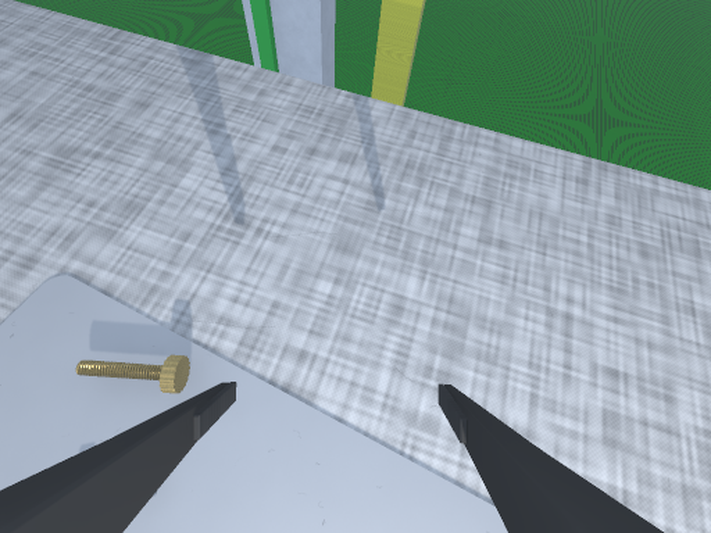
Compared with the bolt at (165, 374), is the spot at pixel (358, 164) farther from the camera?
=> Yes.
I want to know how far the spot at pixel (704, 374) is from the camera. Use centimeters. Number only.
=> 21.9
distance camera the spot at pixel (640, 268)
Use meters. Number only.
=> 0.252
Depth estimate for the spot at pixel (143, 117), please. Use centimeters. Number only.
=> 29.3
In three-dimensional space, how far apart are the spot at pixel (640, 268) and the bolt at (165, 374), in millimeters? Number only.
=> 307
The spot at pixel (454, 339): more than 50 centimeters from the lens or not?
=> No.
